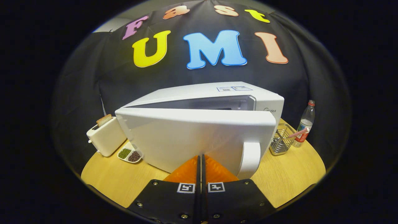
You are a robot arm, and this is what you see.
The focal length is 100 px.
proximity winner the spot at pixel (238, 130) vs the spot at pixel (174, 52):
The spot at pixel (238, 130).
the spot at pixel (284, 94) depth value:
45.4 cm.
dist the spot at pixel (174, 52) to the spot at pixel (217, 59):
25.2 cm.
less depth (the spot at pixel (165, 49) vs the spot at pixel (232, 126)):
The spot at pixel (232, 126).
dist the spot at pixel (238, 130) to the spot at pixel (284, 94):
60.3 cm.
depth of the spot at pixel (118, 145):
39.0 cm.
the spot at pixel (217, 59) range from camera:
47.2 cm.
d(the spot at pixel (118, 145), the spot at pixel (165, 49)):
69.4 cm.
